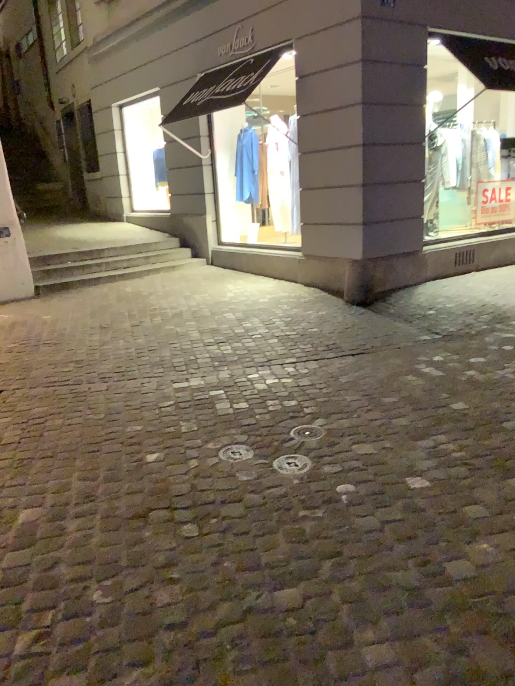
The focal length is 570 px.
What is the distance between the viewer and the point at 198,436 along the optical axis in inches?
121

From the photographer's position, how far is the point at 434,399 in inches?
135

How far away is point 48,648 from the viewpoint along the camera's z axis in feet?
5.55

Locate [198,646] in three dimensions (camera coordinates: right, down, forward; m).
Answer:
(-0.17, 0.91, 1.67)

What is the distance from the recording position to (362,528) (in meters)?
2.20

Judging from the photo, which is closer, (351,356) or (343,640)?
(343,640)

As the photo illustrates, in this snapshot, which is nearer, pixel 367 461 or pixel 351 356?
pixel 367 461

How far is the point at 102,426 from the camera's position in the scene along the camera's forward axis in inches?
129

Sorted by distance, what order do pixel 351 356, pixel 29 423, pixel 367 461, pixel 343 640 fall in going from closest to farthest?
pixel 343 640, pixel 367 461, pixel 29 423, pixel 351 356

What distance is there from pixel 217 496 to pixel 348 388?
1.49m

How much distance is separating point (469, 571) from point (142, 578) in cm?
112

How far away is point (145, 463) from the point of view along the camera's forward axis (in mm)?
2787

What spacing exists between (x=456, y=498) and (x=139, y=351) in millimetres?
3150

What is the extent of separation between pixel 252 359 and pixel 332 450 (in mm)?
1744

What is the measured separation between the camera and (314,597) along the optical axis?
1.85 m

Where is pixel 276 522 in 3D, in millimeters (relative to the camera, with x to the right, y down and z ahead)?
(79, 742, 2256)

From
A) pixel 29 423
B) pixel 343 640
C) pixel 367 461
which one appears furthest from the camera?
pixel 29 423

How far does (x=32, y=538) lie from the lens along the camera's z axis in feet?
7.32

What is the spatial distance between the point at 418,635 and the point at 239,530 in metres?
0.77

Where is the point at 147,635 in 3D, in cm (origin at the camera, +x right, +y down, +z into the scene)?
(-33, 90, 172)

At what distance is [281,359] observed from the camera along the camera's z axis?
4.45 meters

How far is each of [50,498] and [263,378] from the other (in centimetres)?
183
